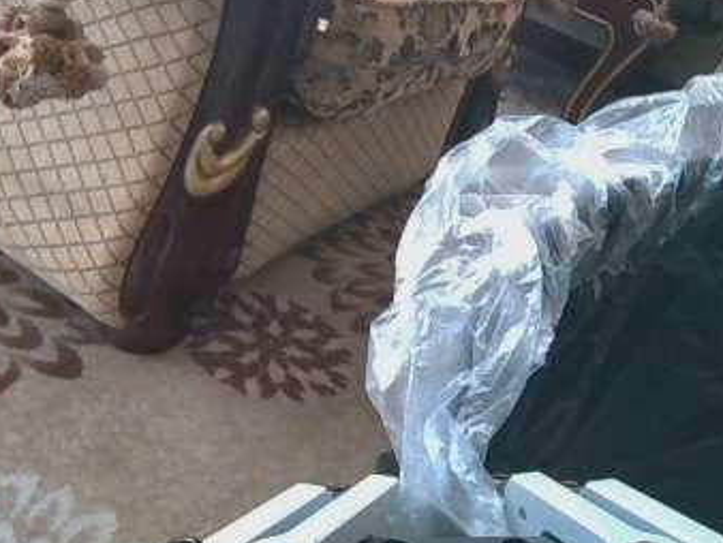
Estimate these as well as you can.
### For the log: distance between the surface at column 255, row 3 and the surface at column 105, row 362? No need to be exact.
43 centimeters.

### Of the surface at column 315, row 298 and the surface at column 255, row 3, which lies nearer to the camera?
The surface at column 255, row 3.

### Estimate the camera's range to the surface at column 206, row 125. No need to be exact.
84 centimeters.

